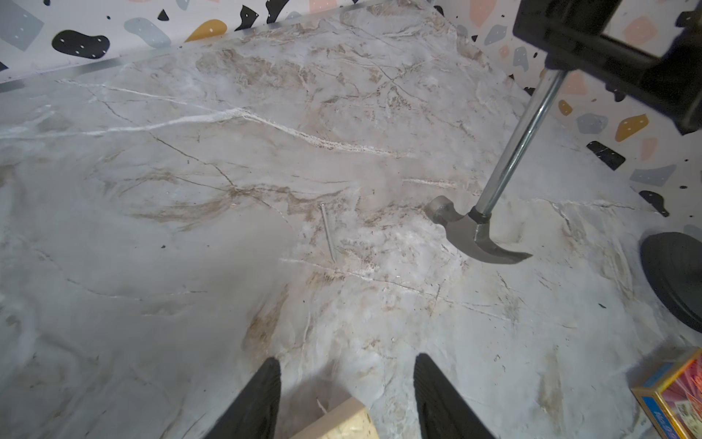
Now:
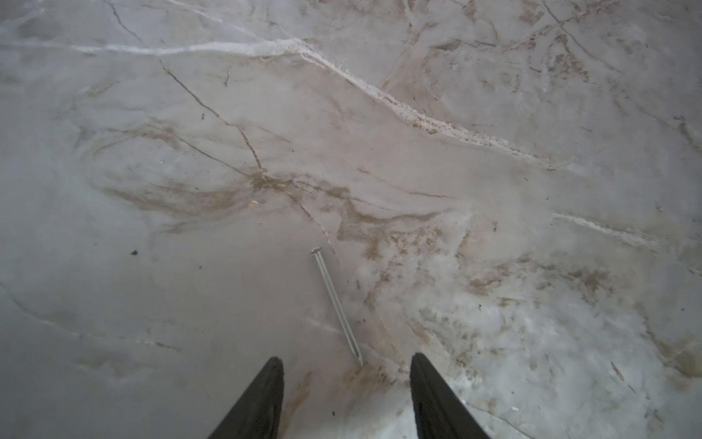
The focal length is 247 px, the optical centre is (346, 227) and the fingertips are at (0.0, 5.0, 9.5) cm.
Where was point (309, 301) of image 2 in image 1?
[278, 249]
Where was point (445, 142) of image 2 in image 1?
[339, 153]
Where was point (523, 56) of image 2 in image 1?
[374, 100]
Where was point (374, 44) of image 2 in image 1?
[287, 105]
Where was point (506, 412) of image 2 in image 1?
[393, 279]
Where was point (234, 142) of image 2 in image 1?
[212, 173]
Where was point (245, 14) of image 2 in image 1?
[201, 97]
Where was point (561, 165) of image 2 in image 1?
[403, 154]
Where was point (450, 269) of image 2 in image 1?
[353, 217]
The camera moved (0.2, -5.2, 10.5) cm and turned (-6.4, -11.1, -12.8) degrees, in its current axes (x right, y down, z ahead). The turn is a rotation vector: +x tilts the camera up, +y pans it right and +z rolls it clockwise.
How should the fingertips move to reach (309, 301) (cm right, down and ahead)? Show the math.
In image 1: (278, 249)
Lens distortion: small
With the camera's turn undone = (278, 249) rotated by (6.4, 11.1, 12.8) degrees = (327, 211)
Parallax in y = 211 − 301 = -90 px
Pixels from centre = 211 − 227 = -16 px
Depth = (focal length × move down − pixels from centre × move ahead) ÷ parallax = (247 × (-5.2) − (-16) × 10.5) ÷ (-90) = (-1284.4 − (-168)) ÷ (-90) = -1116.4 ÷ (-90) = 12.4 cm
Right of the camera ≈ -1.9 cm
Down from the camera ≈ 3.4 cm
From the fingertips = (right, down, depth) − fingertips = (-1.9, 3.4, 12.4) − (0.0, 5.0, 9.5) = (-1.9, -1.6, 2.9) cm
Is that point where the fingertips would close? no
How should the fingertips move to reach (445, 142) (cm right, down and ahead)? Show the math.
In image 1: (339, 153)
Lens distortion: small
With the camera's turn undone = (339, 153) rotated by (6.4, 11.1, 12.8) degrees = (409, 126)
Parallax in x = 409 − 445 = -36 px
Pixels from centre = 409 − 346 = 63 px
Depth = (focal length × move right − pixels from centre × move ahead) ÷ parallax = (247 × 0.2 − 63 × 10.5) ÷ (-36) = (49.4 − 661.5) ÷ (-36) = -612.1 ÷ (-36) = 17.0 cm
Right of the camera ≈ 6.9 cm
Down from the camera ≈ -5.5 cm
From the fingertips = (right, down, depth) − fingertips = (6.9, -5.5, 17.0) − (0.0, 5.0, 9.5) = (6.9, -10.5, 7.5) cm
Is that point where the fingertips would close? no
